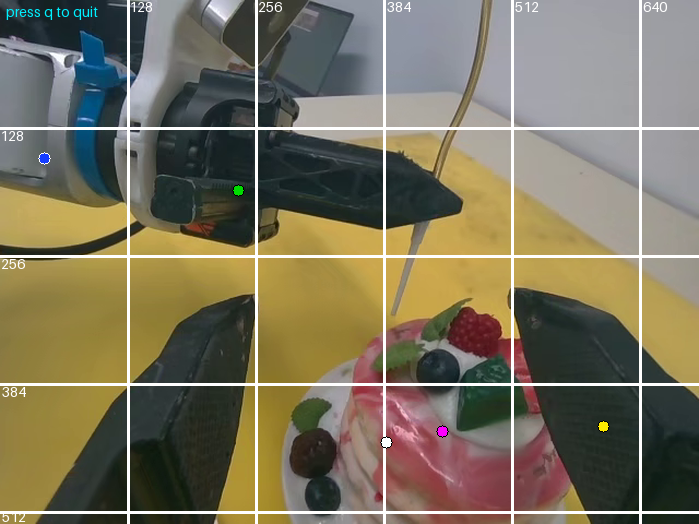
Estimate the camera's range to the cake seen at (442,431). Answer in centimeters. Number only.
13.4
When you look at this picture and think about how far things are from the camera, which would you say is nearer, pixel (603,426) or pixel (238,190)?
pixel (603,426)
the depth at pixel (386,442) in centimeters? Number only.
14.2
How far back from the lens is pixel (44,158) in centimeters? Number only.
16.2
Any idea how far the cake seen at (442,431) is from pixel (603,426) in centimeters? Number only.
7.4
